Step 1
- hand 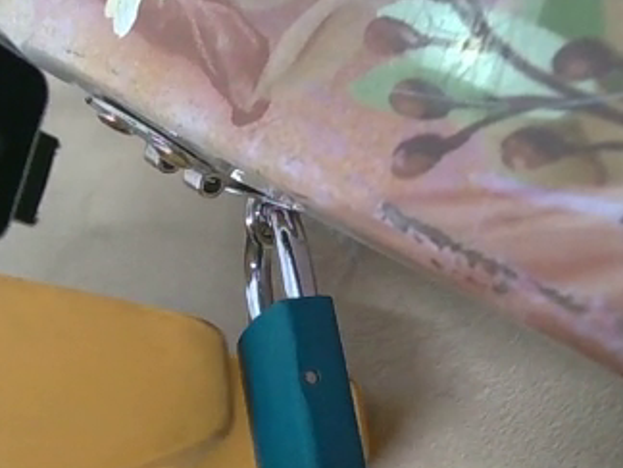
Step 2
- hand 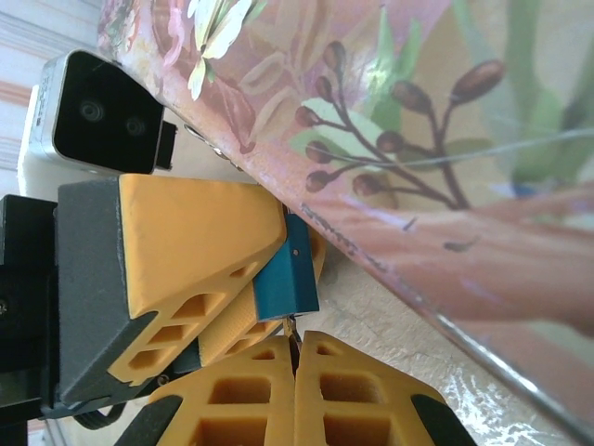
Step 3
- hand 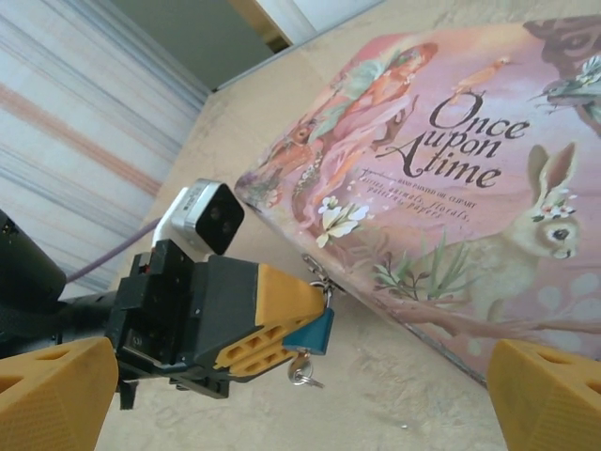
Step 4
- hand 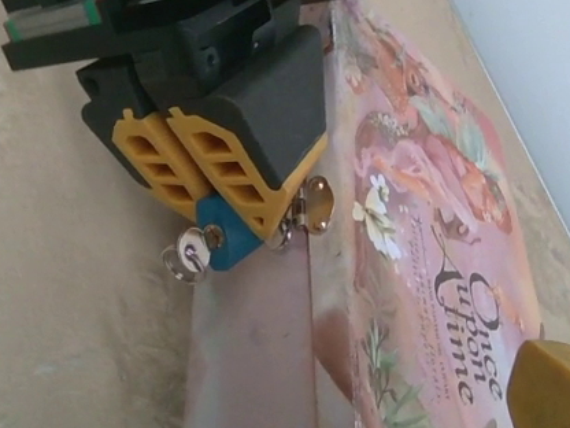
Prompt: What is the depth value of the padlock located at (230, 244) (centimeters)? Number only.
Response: 17.8

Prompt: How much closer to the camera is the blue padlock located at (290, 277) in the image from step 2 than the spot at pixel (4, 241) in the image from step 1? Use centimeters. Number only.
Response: 21.7

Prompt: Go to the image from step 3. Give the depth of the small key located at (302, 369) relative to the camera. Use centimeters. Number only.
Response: 20.6

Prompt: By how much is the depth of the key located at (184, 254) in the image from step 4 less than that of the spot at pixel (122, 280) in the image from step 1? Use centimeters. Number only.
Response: 7.0

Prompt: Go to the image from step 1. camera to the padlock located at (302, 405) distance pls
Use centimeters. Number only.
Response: 9.0

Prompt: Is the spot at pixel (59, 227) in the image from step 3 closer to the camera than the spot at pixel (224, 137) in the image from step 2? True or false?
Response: false

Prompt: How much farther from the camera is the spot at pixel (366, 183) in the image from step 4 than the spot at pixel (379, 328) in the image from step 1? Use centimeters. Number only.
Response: 6.5

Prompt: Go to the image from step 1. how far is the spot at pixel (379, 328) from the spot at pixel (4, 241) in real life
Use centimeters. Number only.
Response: 20.2

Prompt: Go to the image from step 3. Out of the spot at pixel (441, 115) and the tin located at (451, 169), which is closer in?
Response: tin located at (451, 169)

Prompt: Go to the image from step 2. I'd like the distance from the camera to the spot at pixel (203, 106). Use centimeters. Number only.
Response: 7.4

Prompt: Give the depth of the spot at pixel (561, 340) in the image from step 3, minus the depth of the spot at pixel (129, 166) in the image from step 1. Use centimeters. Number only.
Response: -12.6

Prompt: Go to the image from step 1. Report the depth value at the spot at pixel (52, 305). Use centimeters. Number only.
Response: 9.0

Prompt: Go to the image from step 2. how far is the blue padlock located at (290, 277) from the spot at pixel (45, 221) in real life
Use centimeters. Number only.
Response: 8.8

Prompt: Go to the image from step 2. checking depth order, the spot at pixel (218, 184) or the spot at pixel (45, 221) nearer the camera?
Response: spot at pixel (218, 184)

